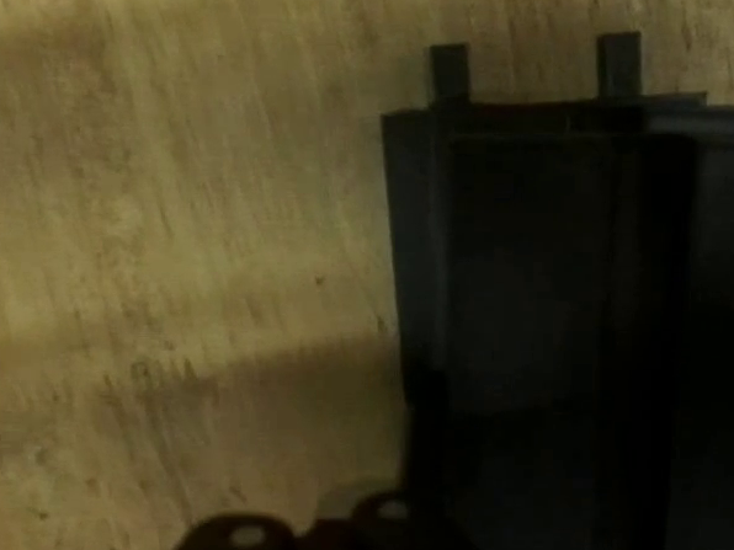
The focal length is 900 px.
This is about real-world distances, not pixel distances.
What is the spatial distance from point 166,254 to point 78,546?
78mm

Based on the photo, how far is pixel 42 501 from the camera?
0.22 m

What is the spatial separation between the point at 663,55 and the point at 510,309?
7.0cm

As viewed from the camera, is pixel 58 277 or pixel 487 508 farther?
pixel 58 277

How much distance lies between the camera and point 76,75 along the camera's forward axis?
20.0cm

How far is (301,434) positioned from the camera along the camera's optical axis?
212mm

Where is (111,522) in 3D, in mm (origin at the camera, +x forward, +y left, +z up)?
(222, 61, -60)

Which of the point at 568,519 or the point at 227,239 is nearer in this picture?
the point at 568,519

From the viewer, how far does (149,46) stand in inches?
7.75

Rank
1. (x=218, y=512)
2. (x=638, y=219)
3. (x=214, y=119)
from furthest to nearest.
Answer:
(x=218, y=512), (x=214, y=119), (x=638, y=219)

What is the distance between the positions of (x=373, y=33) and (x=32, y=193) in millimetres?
82

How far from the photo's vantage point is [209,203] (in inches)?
7.97

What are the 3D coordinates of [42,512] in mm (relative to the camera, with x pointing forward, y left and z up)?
(223, 77, -57)

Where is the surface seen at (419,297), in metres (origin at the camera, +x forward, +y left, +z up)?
(0.191, -0.011, -0.005)

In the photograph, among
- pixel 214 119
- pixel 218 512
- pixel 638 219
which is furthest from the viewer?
pixel 218 512

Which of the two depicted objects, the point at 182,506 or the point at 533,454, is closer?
the point at 533,454

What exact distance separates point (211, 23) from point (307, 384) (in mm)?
80

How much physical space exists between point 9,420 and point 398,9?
0.425ft

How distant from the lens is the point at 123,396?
0.704 feet

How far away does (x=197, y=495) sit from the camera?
0.22m

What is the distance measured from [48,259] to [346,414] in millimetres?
75

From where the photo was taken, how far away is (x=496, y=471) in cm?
16.0

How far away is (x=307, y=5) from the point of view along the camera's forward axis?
0.627 ft
